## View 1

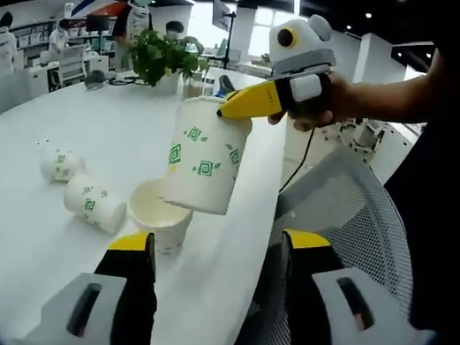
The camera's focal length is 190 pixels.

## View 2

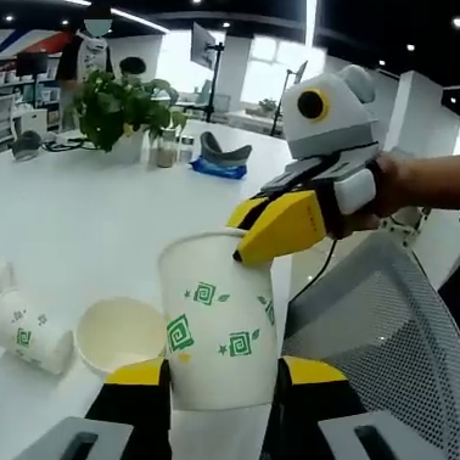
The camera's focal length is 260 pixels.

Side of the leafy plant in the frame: left.
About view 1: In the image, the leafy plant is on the left.
